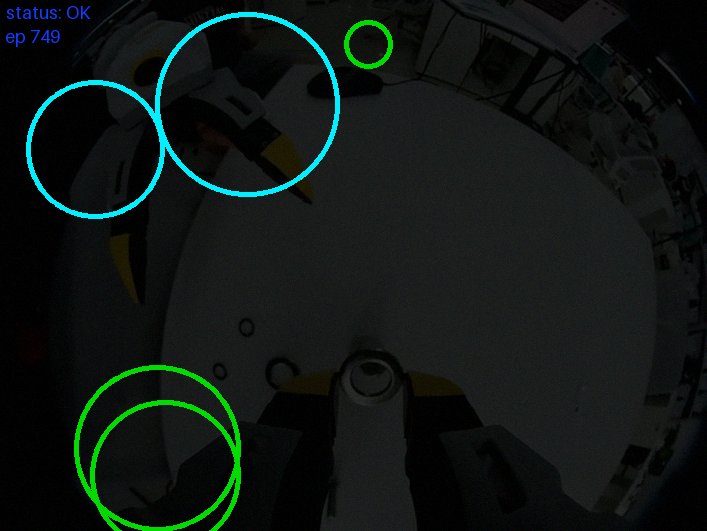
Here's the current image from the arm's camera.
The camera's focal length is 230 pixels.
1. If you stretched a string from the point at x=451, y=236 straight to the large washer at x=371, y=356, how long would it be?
Looks like 166 mm.
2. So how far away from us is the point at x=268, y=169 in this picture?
Somewhere near 134 mm.
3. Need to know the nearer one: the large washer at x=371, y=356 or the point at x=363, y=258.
the large washer at x=371, y=356
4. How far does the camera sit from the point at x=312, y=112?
That's 263 mm.
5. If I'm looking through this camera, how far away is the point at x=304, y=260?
Its depth is about 221 mm.
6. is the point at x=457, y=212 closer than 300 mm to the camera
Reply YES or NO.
YES
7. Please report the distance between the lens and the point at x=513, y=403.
Somewhere near 202 mm.
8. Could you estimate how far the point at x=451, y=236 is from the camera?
The point at x=451, y=236 sits about 237 mm away.
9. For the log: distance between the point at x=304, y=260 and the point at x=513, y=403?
I'd say 288 mm.
